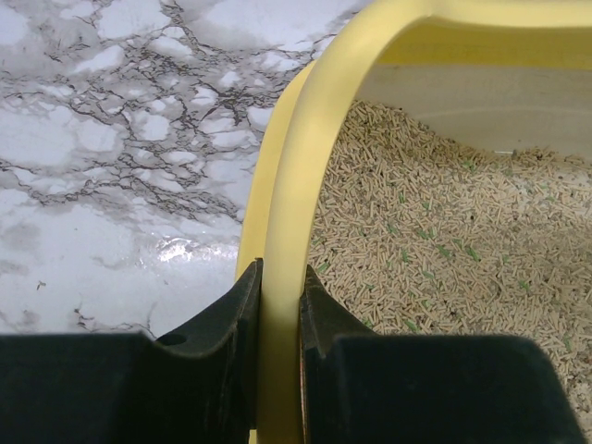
Input: which is deeper the surface at [519, 18] or the surface at [122, 306]
(A) the surface at [122, 306]
(B) the surface at [519, 18]
Output: A
Input: Estimate the depth separation of the surface at [191, 50] relative to the surface at [300, 265].
(A) 174 millimetres
(B) 107 millimetres
Output: A
Input: The surface at [371, 174] vs the surface at [341, 308], which is nearer the lens?
(A) the surface at [341, 308]
(B) the surface at [371, 174]
Output: A
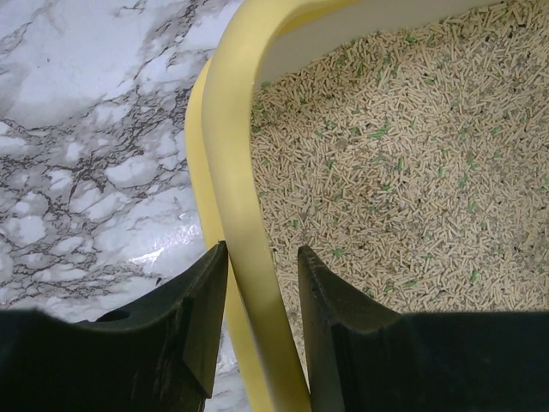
Input: which is deeper the surface at [228, 53] or the surface at [74, 84]
(A) the surface at [228, 53]
(B) the surface at [74, 84]
Output: B
Input: Estimate the depth separation of the surface at [59, 272] relative to the surface at [240, 189].
(A) 69 millimetres
(B) 139 millimetres
(C) 278 millimetres
Output: B
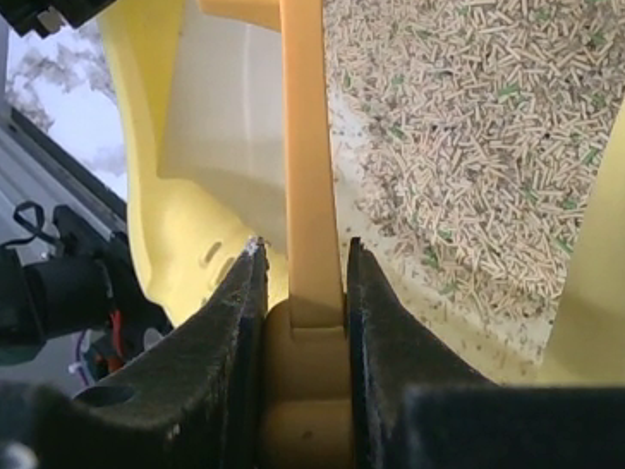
Input: which is deeper the surface at [486, 28] or the surface at [450, 231]
(A) the surface at [450, 231]
(B) the surface at [486, 28]
Output: A
Input: Estimate the depth separation of the surface at [14, 243] relative to the surface at [151, 119].
(A) 218 millimetres
(B) 421 millimetres
Output: A
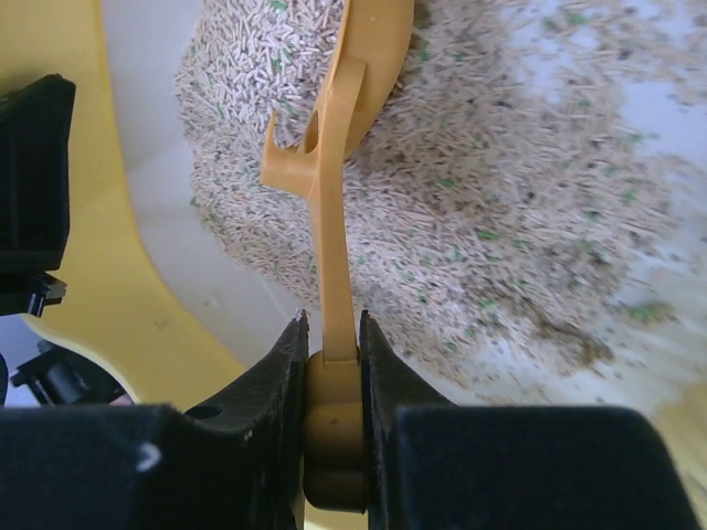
Input: which is deeper the surface at [206, 240] or the surface at [451, 76]
(A) the surface at [451, 76]
(B) the surface at [206, 240]
Output: B
